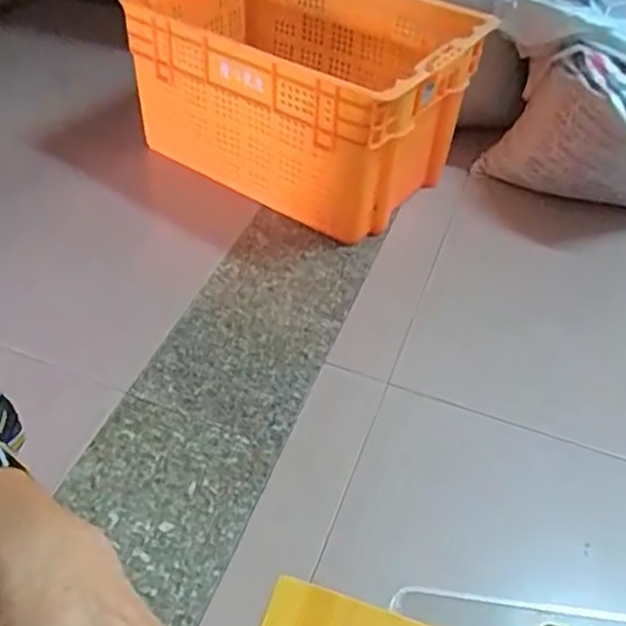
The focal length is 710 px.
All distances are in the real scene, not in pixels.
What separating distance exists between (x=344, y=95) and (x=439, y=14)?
0.307 m

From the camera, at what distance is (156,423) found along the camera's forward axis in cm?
101.1

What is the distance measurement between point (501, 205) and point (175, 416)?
926 millimetres

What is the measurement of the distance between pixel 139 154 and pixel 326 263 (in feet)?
2.407

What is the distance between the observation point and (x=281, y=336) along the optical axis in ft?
3.776

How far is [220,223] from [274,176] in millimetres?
383

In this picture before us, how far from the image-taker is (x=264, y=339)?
3.757 ft

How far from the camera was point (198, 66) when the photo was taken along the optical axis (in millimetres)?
1246

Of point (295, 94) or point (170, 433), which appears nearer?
point (170, 433)

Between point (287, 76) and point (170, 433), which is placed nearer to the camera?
point (170, 433)

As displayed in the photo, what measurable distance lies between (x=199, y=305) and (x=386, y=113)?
0.430 m

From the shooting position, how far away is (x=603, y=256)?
5.087ft

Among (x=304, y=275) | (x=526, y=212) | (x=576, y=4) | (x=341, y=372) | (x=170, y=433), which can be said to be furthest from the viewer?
(x=526, y=212)

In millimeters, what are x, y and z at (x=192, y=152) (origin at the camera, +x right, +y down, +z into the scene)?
(-238, -317, 1389)

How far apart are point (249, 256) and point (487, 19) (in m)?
0.608

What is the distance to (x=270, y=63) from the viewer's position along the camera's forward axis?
113.2 centimetres

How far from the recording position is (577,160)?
55.51 inches

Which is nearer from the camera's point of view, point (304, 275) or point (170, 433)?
point (170, 433)

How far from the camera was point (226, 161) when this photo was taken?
4.440ft

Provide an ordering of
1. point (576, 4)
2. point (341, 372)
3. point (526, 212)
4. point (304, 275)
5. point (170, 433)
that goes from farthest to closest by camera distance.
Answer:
1. point (526, 212)
2. point (576, 4)
3. point (304, 275)
4. point (341, 372)
5. point (170, 433)

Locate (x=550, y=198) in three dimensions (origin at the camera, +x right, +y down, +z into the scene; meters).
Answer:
(0.496, -0.240, 1.515)

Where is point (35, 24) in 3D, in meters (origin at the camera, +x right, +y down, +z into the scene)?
(-0.747, -0.776, 1.866)

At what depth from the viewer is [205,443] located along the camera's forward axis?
0.991 meters
